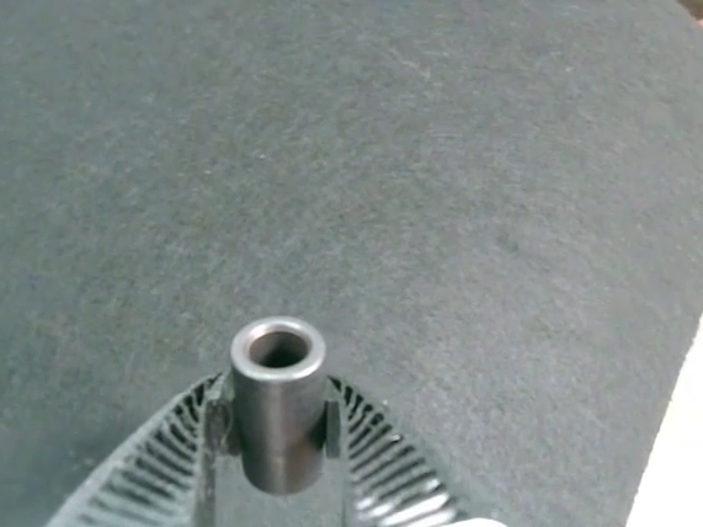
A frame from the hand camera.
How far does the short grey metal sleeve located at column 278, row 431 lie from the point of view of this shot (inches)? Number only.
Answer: 4.5
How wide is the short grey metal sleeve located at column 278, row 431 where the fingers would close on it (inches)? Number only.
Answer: 0.7
